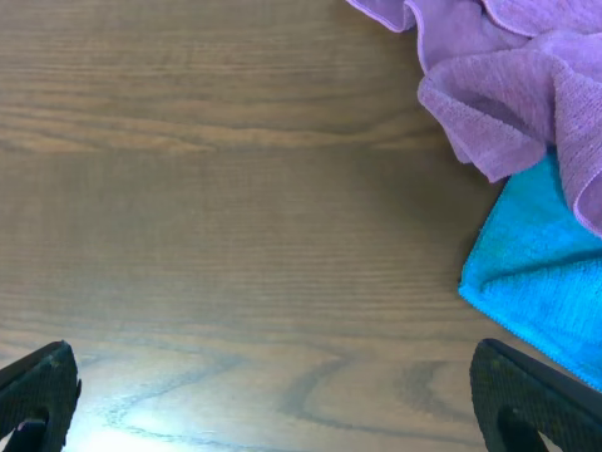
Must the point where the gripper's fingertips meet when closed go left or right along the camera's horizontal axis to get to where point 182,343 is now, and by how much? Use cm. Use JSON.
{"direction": "left", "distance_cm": 8.8}

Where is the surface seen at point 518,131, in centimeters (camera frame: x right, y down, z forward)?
(17.0, -7.5, 33.2)

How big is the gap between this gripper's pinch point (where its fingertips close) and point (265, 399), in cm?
24.2

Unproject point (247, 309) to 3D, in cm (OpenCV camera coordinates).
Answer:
(-4.4, 6.8, 32.9)

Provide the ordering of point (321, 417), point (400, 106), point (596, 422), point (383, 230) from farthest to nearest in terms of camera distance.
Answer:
point (400, 106)
point (383, 230)
point (321, 417)
point (596, 422)

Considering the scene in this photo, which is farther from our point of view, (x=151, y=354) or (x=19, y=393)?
(x=151, y=354)

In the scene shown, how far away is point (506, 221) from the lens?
351mm

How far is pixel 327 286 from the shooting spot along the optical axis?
13.27 inches

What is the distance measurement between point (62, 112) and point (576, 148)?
431 mm

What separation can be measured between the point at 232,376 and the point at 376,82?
28.8 centimetres

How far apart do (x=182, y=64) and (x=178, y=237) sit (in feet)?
0.56

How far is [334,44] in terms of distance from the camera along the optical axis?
0.39 meters

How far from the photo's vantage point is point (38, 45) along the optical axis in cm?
38.0

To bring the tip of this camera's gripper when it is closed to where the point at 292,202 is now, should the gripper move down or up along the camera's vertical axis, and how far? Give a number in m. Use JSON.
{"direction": "up", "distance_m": 0.055}

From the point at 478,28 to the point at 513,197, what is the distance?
159 millimetres

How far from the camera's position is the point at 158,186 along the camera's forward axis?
0.35m

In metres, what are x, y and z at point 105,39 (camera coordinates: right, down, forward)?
(-0.193, -0.184, 0.385)

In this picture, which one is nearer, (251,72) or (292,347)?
(292,347)

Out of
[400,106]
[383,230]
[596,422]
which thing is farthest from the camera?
[400,106]

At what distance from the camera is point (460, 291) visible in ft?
1.10

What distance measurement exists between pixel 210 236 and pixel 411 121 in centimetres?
20.8

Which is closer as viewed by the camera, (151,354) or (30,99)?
(151,354)

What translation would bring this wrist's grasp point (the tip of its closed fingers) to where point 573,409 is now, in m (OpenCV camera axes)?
(0.051, -0.005, -0.026)

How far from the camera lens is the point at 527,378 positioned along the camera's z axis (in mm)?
79

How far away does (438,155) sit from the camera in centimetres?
36.9

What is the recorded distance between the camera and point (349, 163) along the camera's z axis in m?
0.36

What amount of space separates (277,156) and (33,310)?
24.5 centimetres
